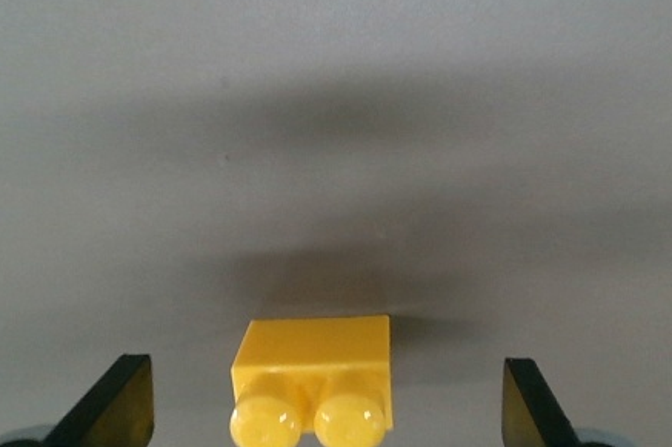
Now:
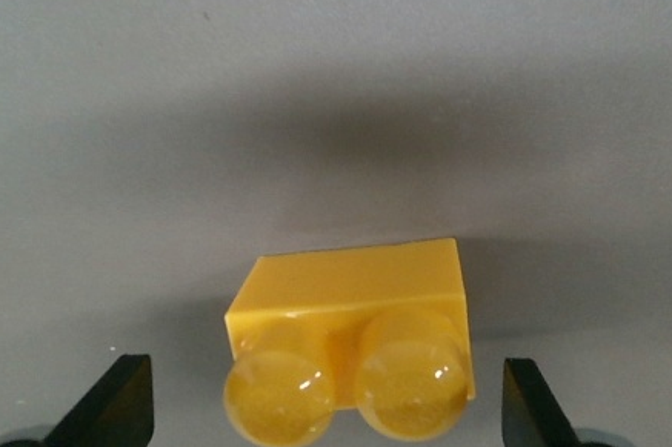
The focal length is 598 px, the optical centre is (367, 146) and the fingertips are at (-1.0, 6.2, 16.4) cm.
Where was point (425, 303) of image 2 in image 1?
[363, 367]
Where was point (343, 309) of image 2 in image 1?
[309, 368]
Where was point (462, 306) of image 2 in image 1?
[387, 369]
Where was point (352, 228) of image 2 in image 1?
[318, 304]
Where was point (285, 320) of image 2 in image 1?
[270, 373]
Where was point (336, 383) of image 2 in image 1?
[302, 417]
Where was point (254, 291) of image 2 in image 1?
[250, 349]
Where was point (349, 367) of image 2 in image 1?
[311, 407]
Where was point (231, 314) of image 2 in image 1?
[235, 366]
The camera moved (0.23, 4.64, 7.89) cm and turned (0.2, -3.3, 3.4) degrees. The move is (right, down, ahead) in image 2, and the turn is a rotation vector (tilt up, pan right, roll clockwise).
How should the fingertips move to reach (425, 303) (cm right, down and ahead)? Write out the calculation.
In image 1: (363, 367)
Lens distortion: small
With the camera's turn undone = (363, 367) rotated by (-0.2, 3.3, -3.4) degrees = (411, 369)
Disparity in y = 369 − 303 = 66 px
Pixels from centre = 369 − 146 = 223 px
Depth = (focal length × move down − pixels from centre × move ahead) / disparity = (598 × 4.64 − 223 × 7.89) / 66 = (2774.72 − 1759.47) / 66 = 1015.25 / 66 = 15.4 cm
Right of the camera = (x − centre x) × depth / focal length = (425 − 367) × 15.4 / 598 = 1.5 cm
Down from the camera = (y − centre y) × depth / focal length = (303 − 146) × 15.4 / 598 = 4.0 cm
From the fingertips = (right, down, depth) − fingertips = (1.5, 4.0, 15.4) − (-1.0, 6.2, 16.4) = (2.5, -2.2, -1.0) cm
Is that point where the fingertips would close? no
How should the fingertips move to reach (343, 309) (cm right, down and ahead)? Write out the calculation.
In image 1: (309, 368)
Lens distortion: small
With the camera's turn undone = (309, 368) rotated by (-0.2, 3.3, -3.4) degrees = (357, 372)
Disparity in y = 372 − 309 = 63 px
Pixels from centre = 372 − 146 = 226 px
Depth = (focal length × move down − pixels from centre × move ahead) / disparity = (598 × 4.64 − 226 × 7.89) / 63 = (2774.72 − 1783.14) / 63 = 991.58 / 63 = 15.7 cm
Right of the camera = (x − centre x) × depth / focal length = (343 − 367) × 15.7 / 598 = -0.6 cm
Down from the camera = (y − centre y) × depth / focal length = (309 − 146) × 15.7 / 598 = 4.3 cm
From the fingertips = (right, down, depth) − fingertips = (-0.6, 4.3, 15.7) − (-1.0, 6.2, 16.4) = (0.4, -1.9, -0.7) cm
Is that point where the fingertips would close? no
